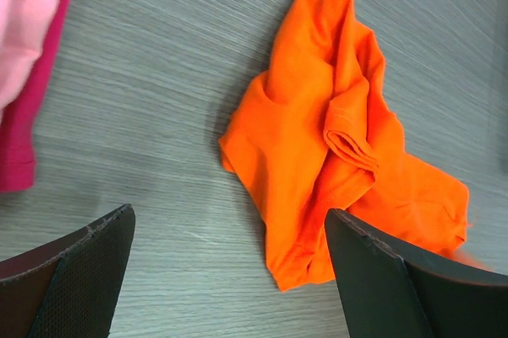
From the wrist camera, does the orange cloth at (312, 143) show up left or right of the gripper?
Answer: right
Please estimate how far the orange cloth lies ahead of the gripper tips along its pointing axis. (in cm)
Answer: 8.7
